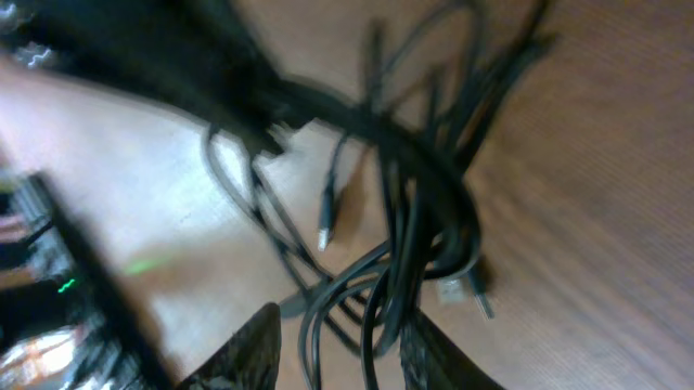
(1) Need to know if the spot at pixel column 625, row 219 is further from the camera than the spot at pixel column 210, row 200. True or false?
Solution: false
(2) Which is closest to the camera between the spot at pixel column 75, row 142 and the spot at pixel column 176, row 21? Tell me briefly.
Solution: Going with the spot at pixel column 176, row 21.
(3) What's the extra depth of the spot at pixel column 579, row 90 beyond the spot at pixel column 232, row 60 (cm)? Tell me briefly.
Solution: Around 8.2 centimetres deeper.
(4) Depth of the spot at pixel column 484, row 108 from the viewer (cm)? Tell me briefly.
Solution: Approximately 18.5 centimetres.
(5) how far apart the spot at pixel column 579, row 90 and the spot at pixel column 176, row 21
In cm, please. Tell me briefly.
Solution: 17.1 centimetres
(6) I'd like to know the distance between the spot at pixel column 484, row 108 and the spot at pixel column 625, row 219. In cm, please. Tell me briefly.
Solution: approx 8.2 centimetres
